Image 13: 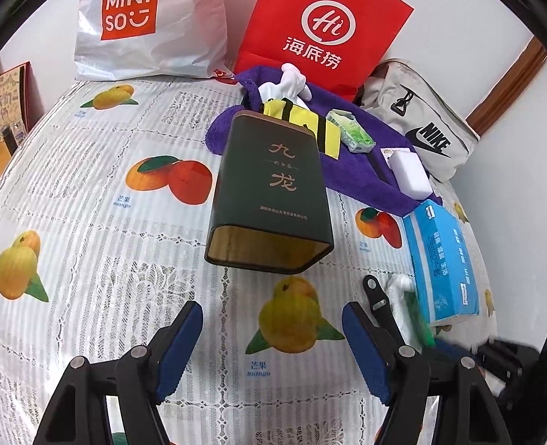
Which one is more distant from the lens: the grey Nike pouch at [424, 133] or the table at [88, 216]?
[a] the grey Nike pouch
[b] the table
[a] the grey Nike pouch
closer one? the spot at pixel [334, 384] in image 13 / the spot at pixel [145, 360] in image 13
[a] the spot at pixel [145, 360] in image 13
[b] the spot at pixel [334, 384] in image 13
[a] the spot at pixel [145, 360] in image 13
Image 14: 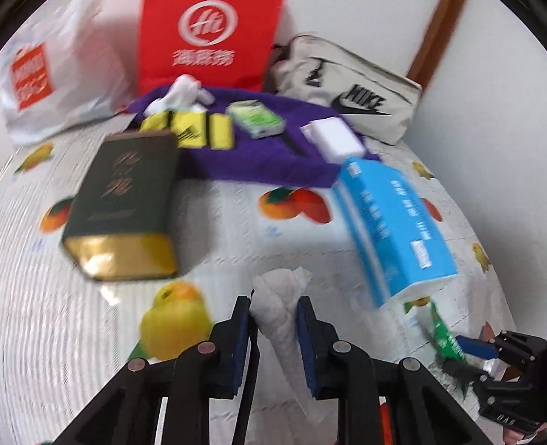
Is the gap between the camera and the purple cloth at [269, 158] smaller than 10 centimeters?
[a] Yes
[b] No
[b] No
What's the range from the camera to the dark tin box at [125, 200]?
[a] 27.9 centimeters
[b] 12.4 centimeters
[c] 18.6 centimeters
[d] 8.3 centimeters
[b] 12.4 centimeters
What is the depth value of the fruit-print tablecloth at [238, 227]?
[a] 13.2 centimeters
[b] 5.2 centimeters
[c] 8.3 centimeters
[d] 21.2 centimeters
[d] 21.2 centimeters
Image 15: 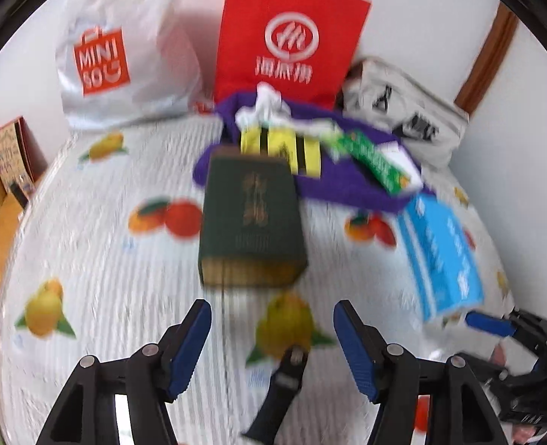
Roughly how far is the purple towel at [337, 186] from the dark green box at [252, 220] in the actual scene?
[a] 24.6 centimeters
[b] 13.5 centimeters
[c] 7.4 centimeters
[b] 13.5 centimeters
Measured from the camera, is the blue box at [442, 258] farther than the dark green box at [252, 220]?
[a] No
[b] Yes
[b] Yes
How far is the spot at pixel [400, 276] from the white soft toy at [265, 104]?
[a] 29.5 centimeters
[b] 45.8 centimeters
[a] 29.5 centimeters
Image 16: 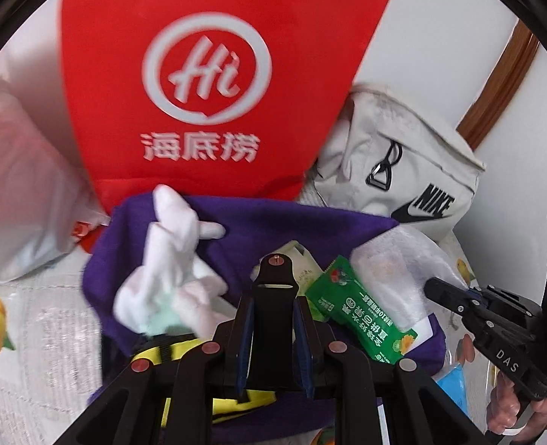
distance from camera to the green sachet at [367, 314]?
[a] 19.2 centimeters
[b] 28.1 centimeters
[a] 19.2 centimeters
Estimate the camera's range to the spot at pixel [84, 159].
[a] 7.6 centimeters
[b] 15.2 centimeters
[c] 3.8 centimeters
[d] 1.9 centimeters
[b] 15.2 centimeters
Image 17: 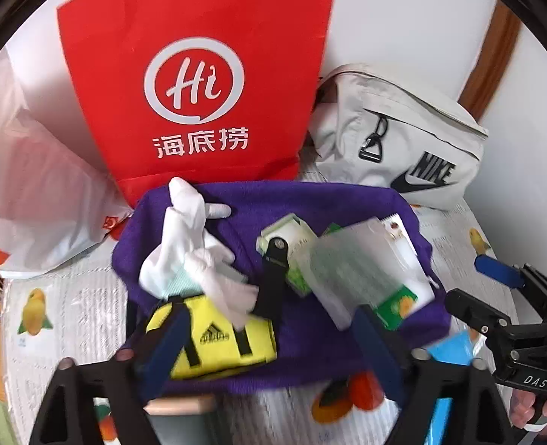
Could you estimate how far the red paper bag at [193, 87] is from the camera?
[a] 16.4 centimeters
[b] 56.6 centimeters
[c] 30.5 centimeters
[a] 16.4 centimeters
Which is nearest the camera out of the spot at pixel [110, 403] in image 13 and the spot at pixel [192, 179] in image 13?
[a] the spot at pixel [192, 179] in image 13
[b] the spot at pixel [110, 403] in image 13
[b] the spot at pixel [110, 403] in image 13
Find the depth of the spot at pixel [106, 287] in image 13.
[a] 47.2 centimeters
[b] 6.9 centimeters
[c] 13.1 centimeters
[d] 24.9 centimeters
[c] 13.1 centimeters
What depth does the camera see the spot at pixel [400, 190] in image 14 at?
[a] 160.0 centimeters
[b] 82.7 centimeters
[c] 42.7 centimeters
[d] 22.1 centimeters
[d] 22.1 centimeters
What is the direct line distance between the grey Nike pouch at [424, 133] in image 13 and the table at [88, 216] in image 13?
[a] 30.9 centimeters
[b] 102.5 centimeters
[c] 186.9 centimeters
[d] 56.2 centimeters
[d] 56.2 centimeters
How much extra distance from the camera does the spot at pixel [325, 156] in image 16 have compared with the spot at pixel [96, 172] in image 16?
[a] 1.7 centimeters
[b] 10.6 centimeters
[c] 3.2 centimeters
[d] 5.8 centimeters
[b] 10.6 centimeters
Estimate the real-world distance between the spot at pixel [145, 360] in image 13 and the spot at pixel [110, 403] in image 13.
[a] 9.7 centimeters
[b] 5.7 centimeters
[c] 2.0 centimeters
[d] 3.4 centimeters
[a] 9.7 centimeters
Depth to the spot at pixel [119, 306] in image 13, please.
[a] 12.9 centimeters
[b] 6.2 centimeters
[a] 12.9 centimeters
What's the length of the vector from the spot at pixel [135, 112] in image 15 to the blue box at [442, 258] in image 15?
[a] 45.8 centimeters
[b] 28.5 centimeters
[a] 45.8 centimeters
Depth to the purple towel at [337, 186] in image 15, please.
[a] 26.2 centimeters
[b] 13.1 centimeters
[a] 26.2 centimeters
